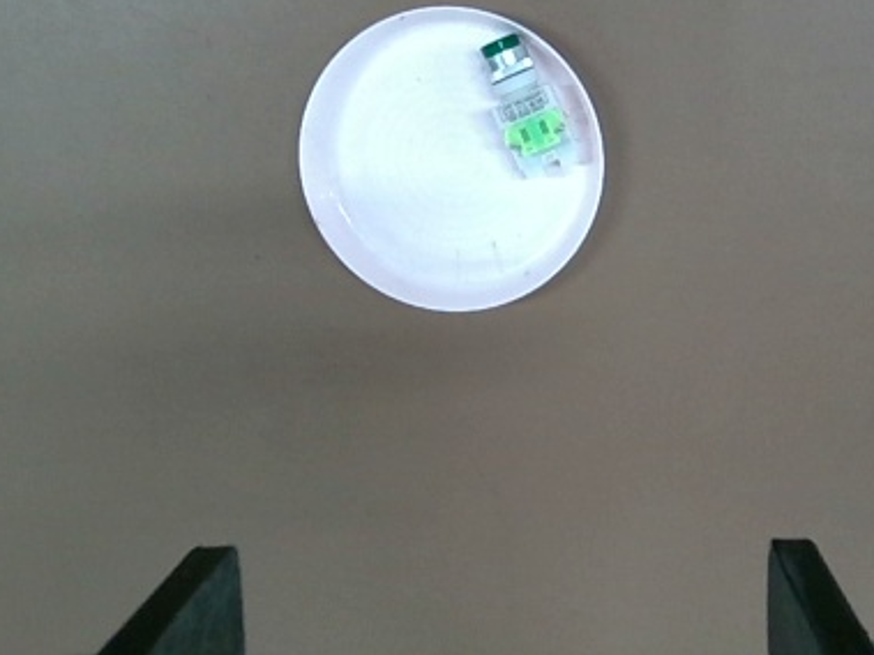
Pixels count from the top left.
width across the plate: 187 mm
real distance the plate @ (402, 181) to the component @ (526, 111): 94 mm
the plate camera distance: 555 mm
